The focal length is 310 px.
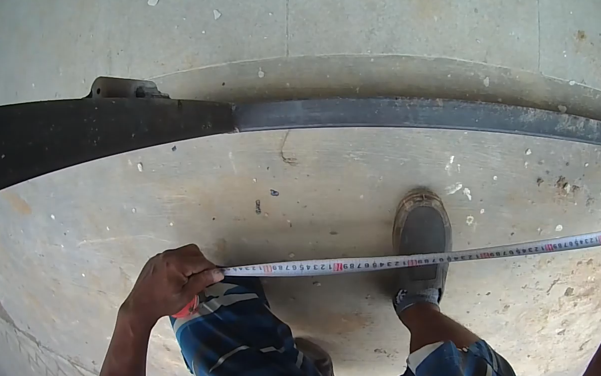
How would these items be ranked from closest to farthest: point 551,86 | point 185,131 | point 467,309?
point 185,131 → point 551,86 → point 467,309

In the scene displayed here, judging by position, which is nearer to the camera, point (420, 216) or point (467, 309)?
point (420, 216)

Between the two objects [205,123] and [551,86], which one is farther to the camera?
[551,86]

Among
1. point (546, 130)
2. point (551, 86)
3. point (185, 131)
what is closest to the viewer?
point (185, 131)

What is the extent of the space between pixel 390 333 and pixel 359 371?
0.534 feet

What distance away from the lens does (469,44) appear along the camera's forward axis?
37.0cm

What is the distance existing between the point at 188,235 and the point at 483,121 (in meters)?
0.548

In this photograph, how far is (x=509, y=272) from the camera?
49.8 centimetres

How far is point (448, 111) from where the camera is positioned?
33.3cm

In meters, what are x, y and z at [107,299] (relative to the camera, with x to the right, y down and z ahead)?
(-0.593, 0.303, 0.740)

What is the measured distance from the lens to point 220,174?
1.705ft

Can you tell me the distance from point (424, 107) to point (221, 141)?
0.321m

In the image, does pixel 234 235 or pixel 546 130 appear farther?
pixel 234 235

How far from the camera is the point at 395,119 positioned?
13.74 inches

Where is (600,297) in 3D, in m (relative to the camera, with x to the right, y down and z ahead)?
(0.781, 0.279, 0.478)

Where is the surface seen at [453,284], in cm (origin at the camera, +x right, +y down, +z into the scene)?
(30.1, 19.2, 53.5)

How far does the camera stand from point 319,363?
24.75 inches

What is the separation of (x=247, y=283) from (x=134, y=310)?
0.229 metres

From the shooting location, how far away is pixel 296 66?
0.433 m

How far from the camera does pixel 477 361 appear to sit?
208 mm

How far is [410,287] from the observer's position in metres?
0.451

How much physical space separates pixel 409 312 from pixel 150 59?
61.0 cm

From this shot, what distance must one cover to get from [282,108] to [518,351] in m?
0.832
